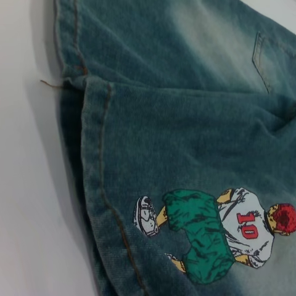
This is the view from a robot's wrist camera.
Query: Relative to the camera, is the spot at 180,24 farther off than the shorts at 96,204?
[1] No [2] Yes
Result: 2
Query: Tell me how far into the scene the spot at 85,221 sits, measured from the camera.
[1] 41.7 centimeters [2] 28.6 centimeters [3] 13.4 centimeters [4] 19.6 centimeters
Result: 4
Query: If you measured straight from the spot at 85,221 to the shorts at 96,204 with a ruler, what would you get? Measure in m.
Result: 0.011 meters
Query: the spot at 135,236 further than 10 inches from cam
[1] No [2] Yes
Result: 1
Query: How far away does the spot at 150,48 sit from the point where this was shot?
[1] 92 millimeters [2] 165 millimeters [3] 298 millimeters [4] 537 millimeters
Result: 3
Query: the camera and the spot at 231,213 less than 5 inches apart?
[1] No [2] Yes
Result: 1
